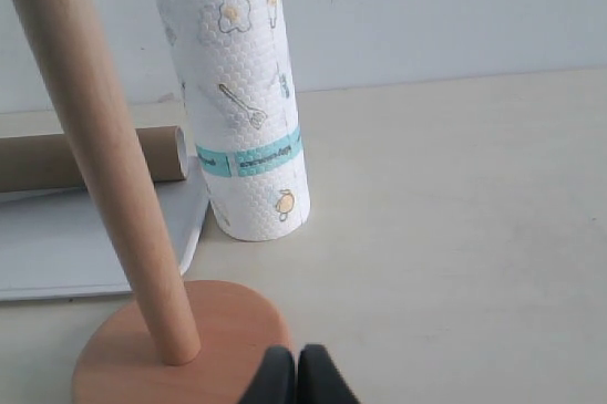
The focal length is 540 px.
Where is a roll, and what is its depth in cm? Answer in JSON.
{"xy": [244, 120], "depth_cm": 37.7}
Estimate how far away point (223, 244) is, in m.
0.438
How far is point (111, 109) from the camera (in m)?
0.214
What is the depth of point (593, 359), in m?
0.309
